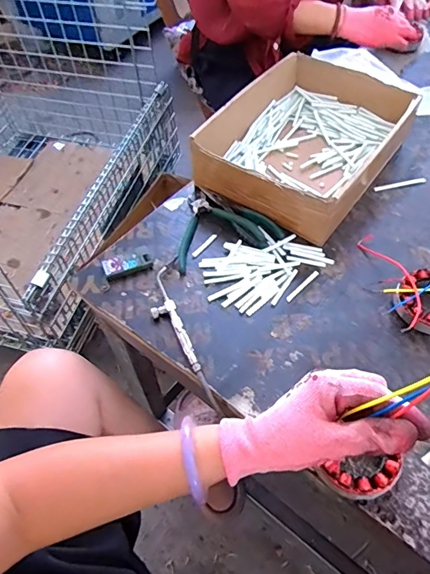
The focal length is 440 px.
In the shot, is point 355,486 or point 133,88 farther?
point 133,88

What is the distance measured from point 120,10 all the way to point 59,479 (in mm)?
1175

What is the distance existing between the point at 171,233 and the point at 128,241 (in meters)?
0.064

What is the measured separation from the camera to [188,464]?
0.349 m

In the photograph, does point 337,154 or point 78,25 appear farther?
point 78,25

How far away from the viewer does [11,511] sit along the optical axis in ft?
1.067

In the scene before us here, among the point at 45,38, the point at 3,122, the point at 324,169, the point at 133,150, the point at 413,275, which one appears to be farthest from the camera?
the point at 3,122

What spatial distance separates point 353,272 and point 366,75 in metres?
0.399

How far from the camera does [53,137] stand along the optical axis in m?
1.556

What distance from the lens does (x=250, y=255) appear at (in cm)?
61.9

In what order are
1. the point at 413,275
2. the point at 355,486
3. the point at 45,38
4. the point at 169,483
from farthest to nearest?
the point at 45,38, the point at 413,275, the point at 355,486, the point at 169,483

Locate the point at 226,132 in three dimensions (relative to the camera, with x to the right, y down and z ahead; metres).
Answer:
(0.019, -0.250, 0.717)

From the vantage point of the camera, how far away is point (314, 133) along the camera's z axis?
2.559 feet

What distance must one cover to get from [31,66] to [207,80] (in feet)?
2.021

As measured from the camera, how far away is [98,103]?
1.409m

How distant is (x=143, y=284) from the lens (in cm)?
60.2

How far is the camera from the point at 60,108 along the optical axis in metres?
1.484

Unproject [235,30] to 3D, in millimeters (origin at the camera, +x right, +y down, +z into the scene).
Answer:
(46, -593, 1022)

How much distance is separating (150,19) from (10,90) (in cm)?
60.9

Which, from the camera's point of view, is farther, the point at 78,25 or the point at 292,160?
the point at 78,25

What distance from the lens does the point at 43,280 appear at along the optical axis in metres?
0.872

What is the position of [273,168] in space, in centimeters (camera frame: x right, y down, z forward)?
(9.6, -19.4, 72.8)

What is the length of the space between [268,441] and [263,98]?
0.614 metres
